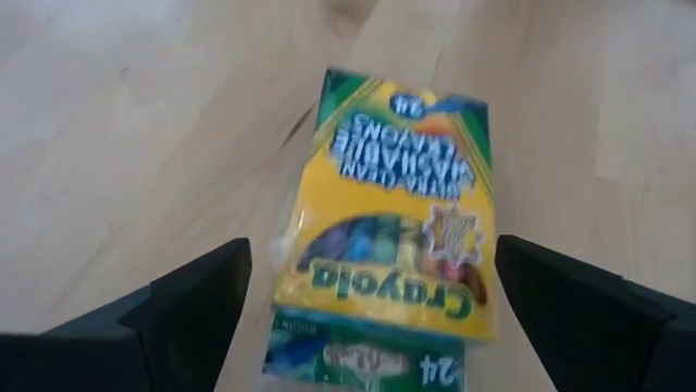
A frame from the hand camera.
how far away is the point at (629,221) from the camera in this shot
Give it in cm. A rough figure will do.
17 centimeters

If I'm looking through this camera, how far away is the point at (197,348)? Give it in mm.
74 millimeters

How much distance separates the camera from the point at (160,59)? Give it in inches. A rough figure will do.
7 inches

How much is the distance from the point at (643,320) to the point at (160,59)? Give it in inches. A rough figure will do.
8 inches

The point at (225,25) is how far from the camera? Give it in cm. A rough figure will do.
19 centimeters

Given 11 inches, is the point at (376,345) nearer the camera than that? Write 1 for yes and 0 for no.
1

